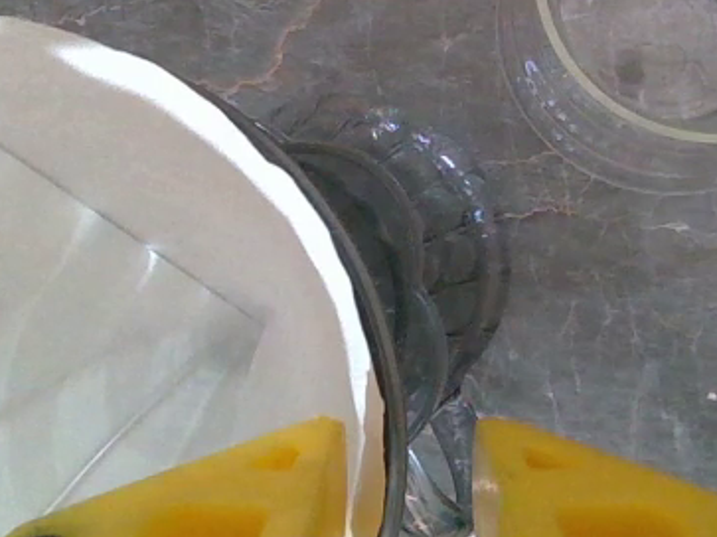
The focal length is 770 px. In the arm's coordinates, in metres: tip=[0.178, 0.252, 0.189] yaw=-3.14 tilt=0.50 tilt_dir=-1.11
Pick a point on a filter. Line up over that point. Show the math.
Filter: at (26, 291)
Where the gripper would land: (412, 455)
Error right in the image: about -0.068 m
Error up in the image: about 0.014 m
Image right, in the arm's axes = (cos(yaw), sin(yaw)) = (cos(-3.14), sin(-3.14)) = (-1.000, -0.002)
Image up, in the arm's axes = (-sin(yaw), cos(yaw)) = (0.002, -1.000)
Move = error right * image right + error up * image up = -0.068 * (-1.000, -0.002) + 0.014 * (0.002, -1.000) = (0.068, -0.014) m
New position = tip + move = (0.178, 0.252) + (0.068, -0.014) = (0.246, 0.238) m
Distance to move = sqrt(0.068^2 + (-0.014)^2) = 0.069 m
Lined up before the move (within 0.02 m)? 0.069 >= 0.02, so no
